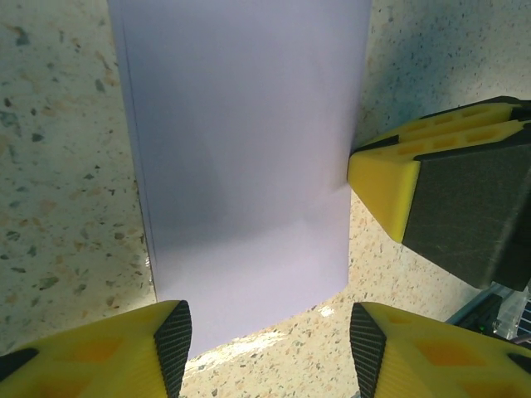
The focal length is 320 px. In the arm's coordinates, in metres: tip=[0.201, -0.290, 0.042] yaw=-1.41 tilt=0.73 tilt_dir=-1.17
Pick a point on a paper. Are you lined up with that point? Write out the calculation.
Paper: at (241, 89)
Going straight down, the gripper lands at: (211, 272)
Error right in the image ≈ 0.015 m
Error up in the image ≈ 0.063 m
Image right, in the arm's axes = (cos(yaw), sin(yaw)) = (cos(-1.41), sin(-1.41)) = (0.160, -0.987)
Image up, in the arm's axes = (-sin(yaw), cos(yaw)) = (0.987, 0.160)
Move = error right * image right + error up * image up = 0.015 * (0.160, -0.987) + 0.063 * (0.987, 0.160) = (0.065, -0.005) m
New position = tip + move = (0.201, -0.290) + (0.065, -0.005) = (0.266, -0.295) m
Distance to move = sqrt(0.065^2 + (-0.005)^2) = 0.065 m
Lined up (within 0.02 m)? 0.065 >= 0.02, so no
